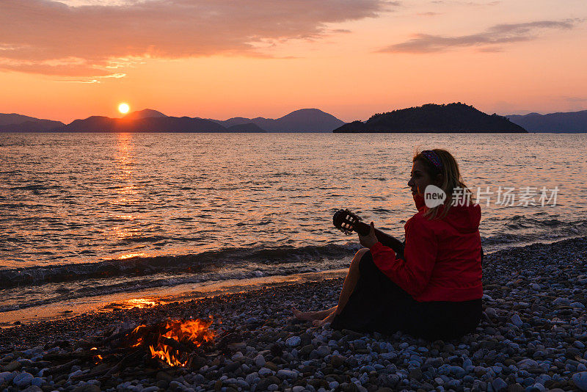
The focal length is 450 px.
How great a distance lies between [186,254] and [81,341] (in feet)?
28.1

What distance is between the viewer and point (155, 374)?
5.19m

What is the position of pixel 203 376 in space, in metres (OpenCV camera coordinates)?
(-1.02, 2.05, 5.14)

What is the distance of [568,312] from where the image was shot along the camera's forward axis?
22.3 ft

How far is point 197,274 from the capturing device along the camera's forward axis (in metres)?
13.4

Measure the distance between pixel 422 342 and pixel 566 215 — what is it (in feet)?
70.1

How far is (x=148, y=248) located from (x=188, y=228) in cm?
361

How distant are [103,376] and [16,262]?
36.7 ft

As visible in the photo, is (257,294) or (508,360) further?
(257,294)

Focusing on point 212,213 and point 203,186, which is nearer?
point 212,213

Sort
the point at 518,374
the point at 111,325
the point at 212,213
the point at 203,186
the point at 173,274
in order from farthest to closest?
the point at 203,186 → the point at 212,213 → the point at 173,274 → the point at 111,325 → the point at 518,374

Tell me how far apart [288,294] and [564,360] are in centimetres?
630

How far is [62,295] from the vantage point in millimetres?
11602

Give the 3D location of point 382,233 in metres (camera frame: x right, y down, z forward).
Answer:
(1.13, 0.47, 5.73)

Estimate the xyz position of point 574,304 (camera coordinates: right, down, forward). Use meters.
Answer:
(4.44, 1.71, 7.12)

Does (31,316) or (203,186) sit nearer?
(31,316)

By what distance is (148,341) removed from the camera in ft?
18.1

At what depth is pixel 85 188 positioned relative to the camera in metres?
35.7

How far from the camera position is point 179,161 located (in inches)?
2783

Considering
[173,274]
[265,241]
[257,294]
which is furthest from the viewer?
[265,241]

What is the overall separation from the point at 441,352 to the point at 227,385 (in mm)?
2568

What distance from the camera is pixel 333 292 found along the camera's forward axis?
400 inches

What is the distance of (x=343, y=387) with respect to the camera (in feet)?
15.2
